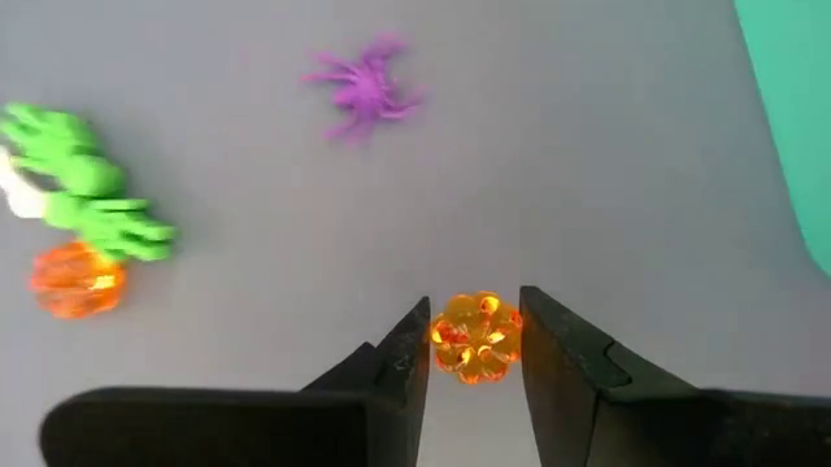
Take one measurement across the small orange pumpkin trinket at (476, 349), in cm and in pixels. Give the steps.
True size: about 2.2 cm
Edges: (476, 293), (476, 383)
Size in the image = 383 - 293 = 90 px
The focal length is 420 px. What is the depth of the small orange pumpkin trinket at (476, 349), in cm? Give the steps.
Distance from the camera = focal length * true size / size in the image = 420 * 2.2 / 90 = 10.3 cm
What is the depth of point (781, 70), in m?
0.107
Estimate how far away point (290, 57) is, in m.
0.124
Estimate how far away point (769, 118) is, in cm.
11.6
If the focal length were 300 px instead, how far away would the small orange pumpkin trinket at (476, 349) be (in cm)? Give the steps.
Distance from the camera = focal length * true size / size in the image = 300 * 2.2 / 90 = 7.3 cm
